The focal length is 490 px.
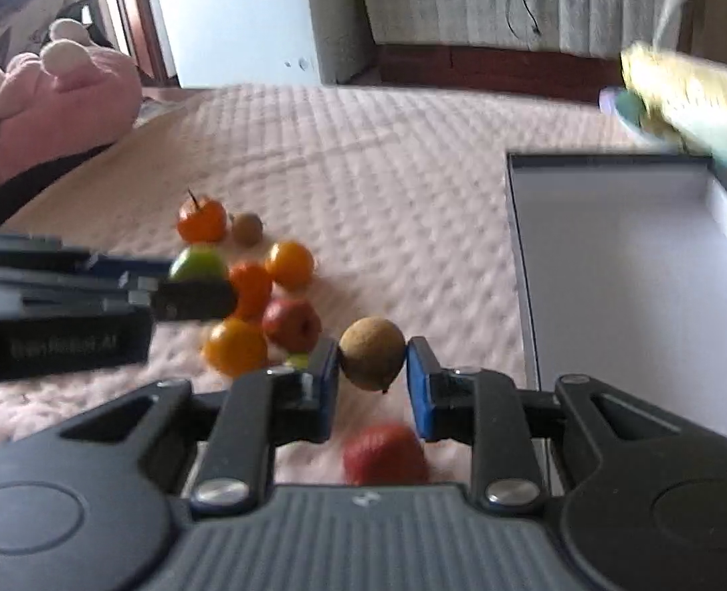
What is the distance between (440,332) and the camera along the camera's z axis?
0.906 feet

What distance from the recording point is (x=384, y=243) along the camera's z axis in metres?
0.344

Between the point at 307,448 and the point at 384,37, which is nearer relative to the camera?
the point at 307,448

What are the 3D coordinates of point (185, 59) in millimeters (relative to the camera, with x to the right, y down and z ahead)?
(-834, -1066, 1998)

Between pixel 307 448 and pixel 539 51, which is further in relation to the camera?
pixel 539 51

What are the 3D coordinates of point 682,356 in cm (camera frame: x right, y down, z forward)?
(17.2, 3.9, 22.9)

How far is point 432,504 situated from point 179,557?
0.101ft

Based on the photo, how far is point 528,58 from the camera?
1.546 metres

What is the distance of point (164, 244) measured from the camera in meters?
0.378

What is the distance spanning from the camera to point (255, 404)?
85 mm

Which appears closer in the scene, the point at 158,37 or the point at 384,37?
the point at 384,37

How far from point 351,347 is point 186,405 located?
2.37 inches

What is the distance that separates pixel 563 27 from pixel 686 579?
178.6 cm

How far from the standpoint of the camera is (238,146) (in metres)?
0.503

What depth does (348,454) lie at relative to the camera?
0.655 ft

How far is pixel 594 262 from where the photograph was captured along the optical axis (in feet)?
0.969

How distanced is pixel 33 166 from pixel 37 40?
33.47 inches

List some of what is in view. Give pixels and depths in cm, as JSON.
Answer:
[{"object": "brown fruit", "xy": [372, 352], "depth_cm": 13.7}, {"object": "box", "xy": [663, 297], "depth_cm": 26.2}]
